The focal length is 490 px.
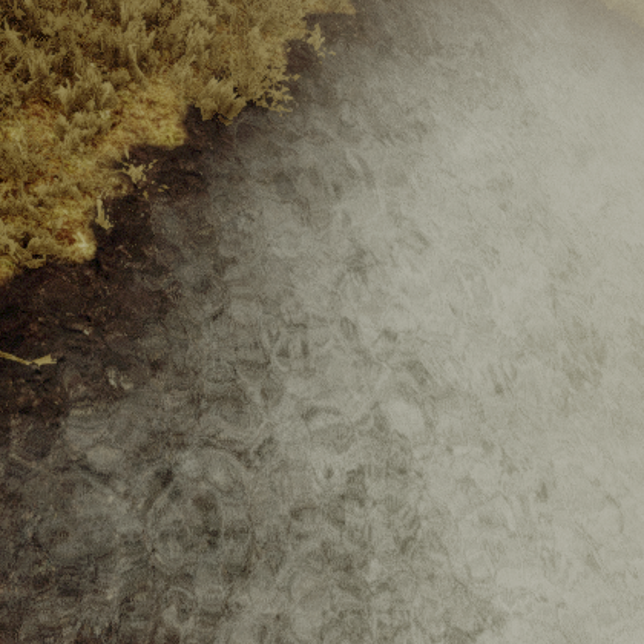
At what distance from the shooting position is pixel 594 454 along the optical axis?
579 cm

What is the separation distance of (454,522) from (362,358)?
5.68 ft

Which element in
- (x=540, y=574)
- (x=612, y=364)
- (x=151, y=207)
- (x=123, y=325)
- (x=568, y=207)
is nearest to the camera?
(x=123, y=325)

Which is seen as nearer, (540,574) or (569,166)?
(540,574)

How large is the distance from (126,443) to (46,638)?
1125mm

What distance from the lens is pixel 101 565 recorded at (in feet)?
11.4

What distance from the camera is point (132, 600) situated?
3.49 m

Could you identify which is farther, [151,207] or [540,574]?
[540,574]

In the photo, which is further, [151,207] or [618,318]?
[618,318]

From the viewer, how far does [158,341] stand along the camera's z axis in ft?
13.1

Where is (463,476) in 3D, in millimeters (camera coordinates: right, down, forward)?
(1409, 1485, 4910)

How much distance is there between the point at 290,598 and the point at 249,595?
321 millimetres

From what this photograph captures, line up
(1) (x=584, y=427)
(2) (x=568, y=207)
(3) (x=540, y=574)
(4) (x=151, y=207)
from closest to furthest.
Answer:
(4) (x=151, y=207), (3) (x=540, y=574), (1) (x=584, y=427), (2) (x=568, y=207)

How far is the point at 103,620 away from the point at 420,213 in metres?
4.71

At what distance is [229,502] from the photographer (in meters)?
3.89

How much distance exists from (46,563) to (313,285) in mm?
2841

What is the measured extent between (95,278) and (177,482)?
1.65 m

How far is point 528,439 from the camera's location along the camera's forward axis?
5431 millimetres

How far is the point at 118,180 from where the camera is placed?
4.21m

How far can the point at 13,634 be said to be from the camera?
3177mm

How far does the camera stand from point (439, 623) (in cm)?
436

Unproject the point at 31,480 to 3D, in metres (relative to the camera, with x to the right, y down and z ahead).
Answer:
(-1.84, 0.99, 3.41)

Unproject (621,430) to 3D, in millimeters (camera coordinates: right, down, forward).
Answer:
(3816, 1349, 6136)
